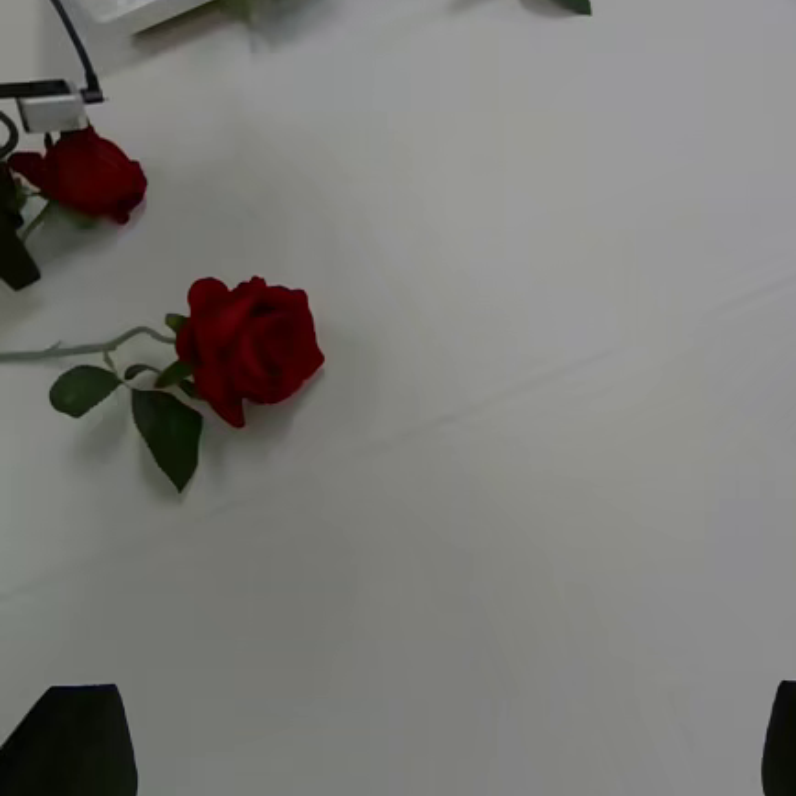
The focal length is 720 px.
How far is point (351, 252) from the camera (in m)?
0.494
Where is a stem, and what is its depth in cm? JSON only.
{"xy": [110, 343], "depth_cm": 49.8}
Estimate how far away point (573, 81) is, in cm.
53.2
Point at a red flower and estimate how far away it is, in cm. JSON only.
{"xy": [255, 340], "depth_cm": 40.1}
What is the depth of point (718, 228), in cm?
43.6
